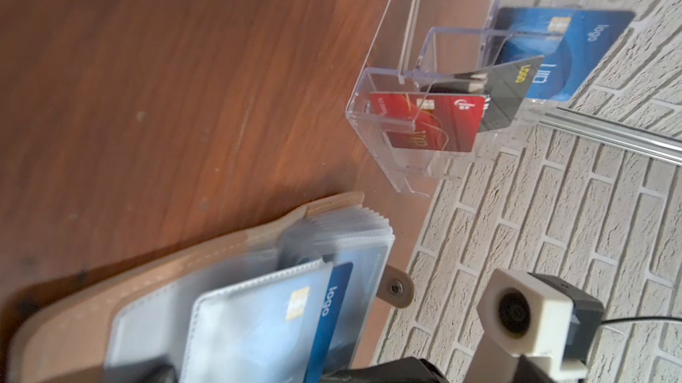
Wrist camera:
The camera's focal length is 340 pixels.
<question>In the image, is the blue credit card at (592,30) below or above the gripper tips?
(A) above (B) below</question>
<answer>(A)</answer>
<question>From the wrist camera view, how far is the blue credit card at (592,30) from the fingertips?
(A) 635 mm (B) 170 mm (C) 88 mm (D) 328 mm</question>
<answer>(B)</answer>
